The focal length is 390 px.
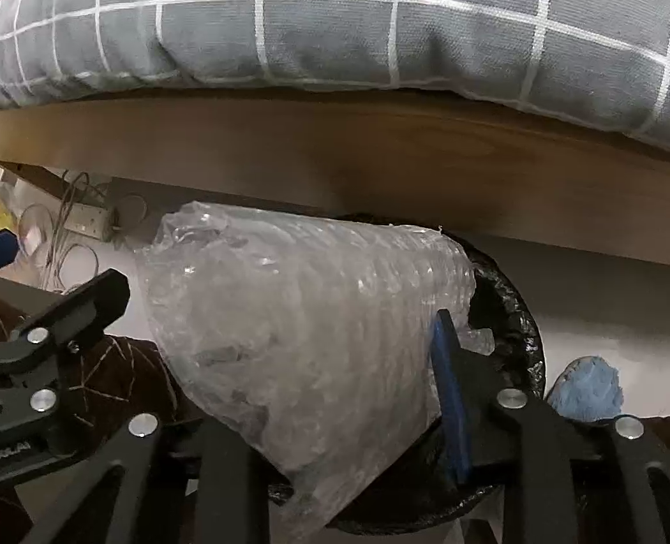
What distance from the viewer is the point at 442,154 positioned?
206 mm

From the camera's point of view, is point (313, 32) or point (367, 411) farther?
point (313, 32)

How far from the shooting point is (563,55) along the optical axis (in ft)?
0.31

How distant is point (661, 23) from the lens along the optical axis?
73mm

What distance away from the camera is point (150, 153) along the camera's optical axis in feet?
1.03

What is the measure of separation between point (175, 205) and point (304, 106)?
573 millimetres

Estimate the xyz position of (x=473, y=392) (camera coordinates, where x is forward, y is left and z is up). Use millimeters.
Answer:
(81, -30, -28)

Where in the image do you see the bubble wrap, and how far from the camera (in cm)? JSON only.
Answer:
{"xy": [308, 353], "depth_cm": 8.0}

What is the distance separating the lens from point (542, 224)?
0.27 meters

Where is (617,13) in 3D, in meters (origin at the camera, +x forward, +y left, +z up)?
(0.078, -0.086, 0.079)

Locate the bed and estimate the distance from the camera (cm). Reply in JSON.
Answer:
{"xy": [379, 3], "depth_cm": 10.3}

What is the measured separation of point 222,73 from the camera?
13.9 cm

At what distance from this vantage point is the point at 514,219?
0.888 ft

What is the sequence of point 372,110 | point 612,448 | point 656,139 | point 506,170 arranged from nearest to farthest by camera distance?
point 612,448 → point 656,139 → point 372,110 → point 506,170

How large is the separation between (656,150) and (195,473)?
0.21m

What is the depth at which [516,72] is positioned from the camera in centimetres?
10.6

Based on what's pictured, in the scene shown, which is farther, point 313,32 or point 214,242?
point 313,32

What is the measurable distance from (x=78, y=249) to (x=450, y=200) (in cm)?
79.6

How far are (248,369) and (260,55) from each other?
0.367 ft
